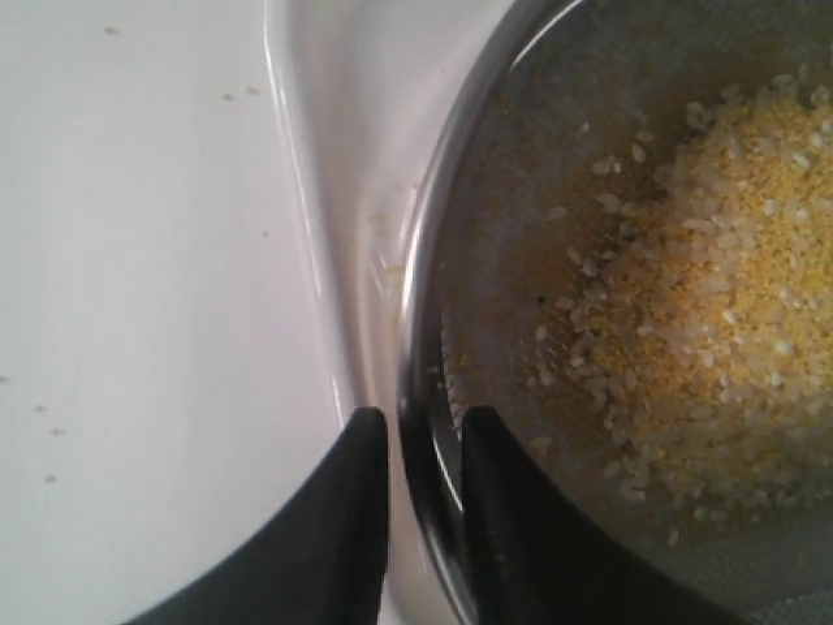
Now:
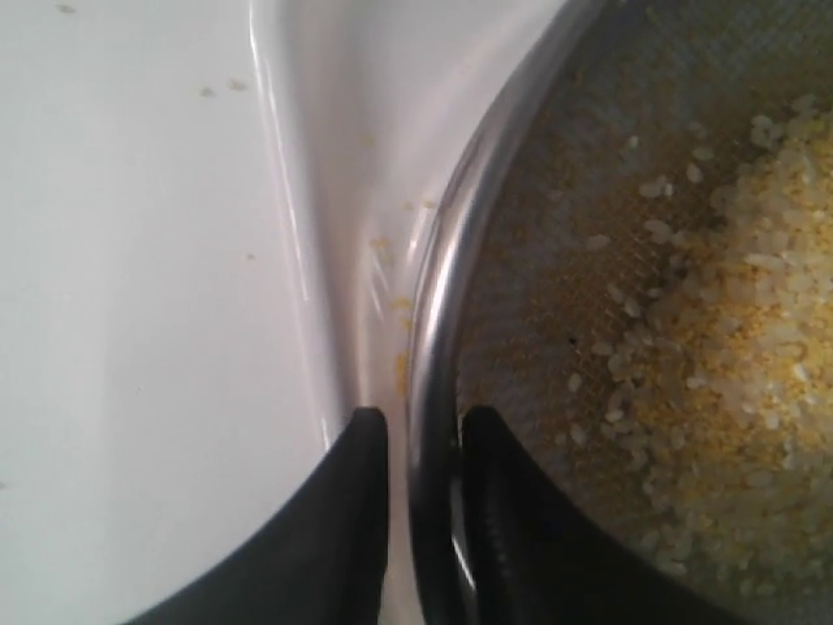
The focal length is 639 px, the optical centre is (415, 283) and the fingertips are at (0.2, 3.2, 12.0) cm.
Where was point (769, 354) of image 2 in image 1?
[704, 303]
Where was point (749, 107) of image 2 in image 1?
[684, 96]
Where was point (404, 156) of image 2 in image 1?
[394, 145]
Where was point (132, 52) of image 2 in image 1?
[165, 65]
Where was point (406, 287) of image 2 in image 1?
[399, 255]
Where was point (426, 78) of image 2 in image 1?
[411, 77]
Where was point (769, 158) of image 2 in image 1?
[702, 138]
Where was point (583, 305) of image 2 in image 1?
[548, 267]
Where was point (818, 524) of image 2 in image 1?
[757, 453]
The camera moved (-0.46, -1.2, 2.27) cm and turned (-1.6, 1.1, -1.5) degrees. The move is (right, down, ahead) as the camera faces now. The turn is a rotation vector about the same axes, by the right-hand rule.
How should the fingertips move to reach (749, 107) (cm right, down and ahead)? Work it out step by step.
In image 1: (684, 96)
Lens distortion: small
Without the rotation = (684, 96) rotated by (1.6, -1.1, 1.5) degrees = (677, 85)
Shift in x = 677 − 749 = -72 px
Pixels from centre = 677 − 415 = 262 px
Depth = (focal length × move right − pixels from centre × move ahead) / shift = (639 × (-0.46) − 262 × 2.27) / (-72) = (-293.94 − 594.74) / (-72) = -888.68 / (-72) = 12.3 cm
Right of the camera ≈ 6.3 cm
Down from the camera ≈ -3.3 cm
From the fingertips = (right, down, depth) − fingertips = (6.3, -3.3, 12.3) − (0.2, 3.2, 12.0) = (6.1, -6.5, 0.3) cm
Between the fingers? no
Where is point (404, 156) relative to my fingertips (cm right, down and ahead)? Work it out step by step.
In image 1: (394, 145)
Lens distortion: small
Without the rotation = (394, 145) rotated by (1.6, -1.1, 1.5) degrees = (385, 125)
Shift in y = 125 − 156 = -31 px
Pixels from centre = 125 − 283 = -158 px
Depth = (focal length × move down − pixels from centre × move ahead) / shift = (639 × (-1.2) − (-158) × 2.27) / (-31) = (-766.8 − (-358.66)) / (-31) = -408.14 / (-31) = 13.2 cm
Right of the camera = (x − centre x) × depth / focal length = (404 − 415) × 13.2 / 639 = -0.2 cm
Down from the camera = (y − centre y) × depth / focal length = (156 − 283) × 13.2 / 639 = -2.6 cm
From the fingertips = (right, down, depth) − fingertips = (-0.2, -2.6, 13.2) − (0.2, 3.2, 12.0) = (-0.4, -5.8, 1.2) cm
Between the fingers? no
